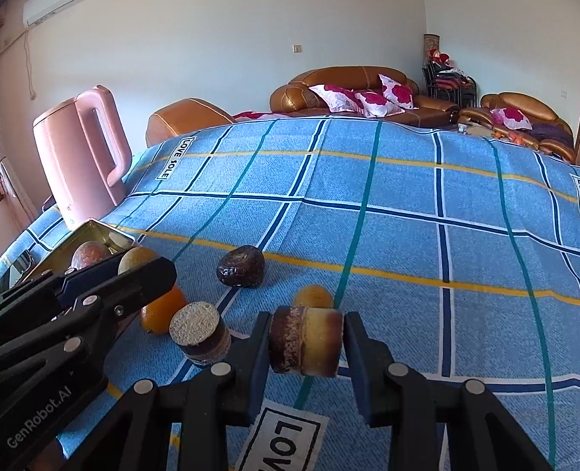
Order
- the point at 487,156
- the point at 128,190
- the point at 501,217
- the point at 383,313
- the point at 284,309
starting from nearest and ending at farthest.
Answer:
the point at 284,309, the point at 383,313, the point at 501,217, the point at 487,156, the point at 128,190

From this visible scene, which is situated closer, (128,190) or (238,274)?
(238,274)

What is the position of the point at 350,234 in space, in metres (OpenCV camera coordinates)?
(0.052, -0.001, 0.225)

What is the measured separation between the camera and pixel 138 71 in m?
1.599

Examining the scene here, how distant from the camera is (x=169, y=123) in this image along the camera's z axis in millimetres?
1056

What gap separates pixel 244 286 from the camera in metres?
0.193

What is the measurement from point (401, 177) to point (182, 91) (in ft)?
7.526

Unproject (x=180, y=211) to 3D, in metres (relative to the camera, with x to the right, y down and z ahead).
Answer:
(-0.137, -0.031, 0.306)

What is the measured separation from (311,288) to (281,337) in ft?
0.207

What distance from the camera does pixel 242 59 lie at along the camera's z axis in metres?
2.021

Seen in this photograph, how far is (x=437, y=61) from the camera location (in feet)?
8.784

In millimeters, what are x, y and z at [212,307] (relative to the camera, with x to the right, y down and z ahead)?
(-46, 42, 147)

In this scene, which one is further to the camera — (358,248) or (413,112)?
(413,112)

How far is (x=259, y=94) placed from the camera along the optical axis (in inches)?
89.62

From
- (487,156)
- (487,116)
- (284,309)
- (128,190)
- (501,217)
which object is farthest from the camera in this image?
(487,116)

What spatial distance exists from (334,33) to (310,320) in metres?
3.218

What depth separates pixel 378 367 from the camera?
0.074m

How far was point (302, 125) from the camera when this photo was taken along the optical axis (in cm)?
34.7

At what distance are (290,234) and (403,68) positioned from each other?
3.950m

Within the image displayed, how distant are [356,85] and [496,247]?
2765 millimetres

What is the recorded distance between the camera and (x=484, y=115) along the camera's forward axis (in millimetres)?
2178

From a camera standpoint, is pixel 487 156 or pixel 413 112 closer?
pixel 487 156

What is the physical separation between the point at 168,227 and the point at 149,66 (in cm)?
221.9
